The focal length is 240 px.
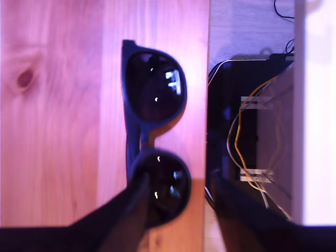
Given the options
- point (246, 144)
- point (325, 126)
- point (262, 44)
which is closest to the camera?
point (325, 126)

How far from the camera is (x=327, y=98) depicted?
0.171 metres

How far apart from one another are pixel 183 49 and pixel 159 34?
22mm

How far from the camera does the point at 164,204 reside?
0.183 metres

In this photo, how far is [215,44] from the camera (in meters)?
0.960

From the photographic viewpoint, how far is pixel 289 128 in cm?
56.5

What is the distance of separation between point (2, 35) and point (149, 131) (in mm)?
151

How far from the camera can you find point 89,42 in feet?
0.640

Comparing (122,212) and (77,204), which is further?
(77,204)

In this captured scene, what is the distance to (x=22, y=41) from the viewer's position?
0.653ft

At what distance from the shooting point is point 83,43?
195 mm

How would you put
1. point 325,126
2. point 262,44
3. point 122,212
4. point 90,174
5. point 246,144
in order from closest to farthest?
1. point 122,212
2. point 325,126
3. point 90,174
4. point 246,144
5. point 262,44

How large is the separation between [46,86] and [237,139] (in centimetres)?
66.5

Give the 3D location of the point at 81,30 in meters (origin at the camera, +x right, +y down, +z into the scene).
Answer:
(-0.073, -0.081, 0.196)

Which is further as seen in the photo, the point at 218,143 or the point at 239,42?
the point at 239,42

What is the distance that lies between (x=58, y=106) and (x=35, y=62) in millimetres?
42

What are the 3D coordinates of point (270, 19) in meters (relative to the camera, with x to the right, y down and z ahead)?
(0.390, -0.435, 0.947)

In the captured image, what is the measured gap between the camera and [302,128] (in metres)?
0.175

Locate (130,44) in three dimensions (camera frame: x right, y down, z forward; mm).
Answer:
(-29, -60, 168)

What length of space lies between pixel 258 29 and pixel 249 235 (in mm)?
1022

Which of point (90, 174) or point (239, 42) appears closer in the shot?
point (90, 174)

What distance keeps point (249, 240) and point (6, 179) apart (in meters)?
0.201

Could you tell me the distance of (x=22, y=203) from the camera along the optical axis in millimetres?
196
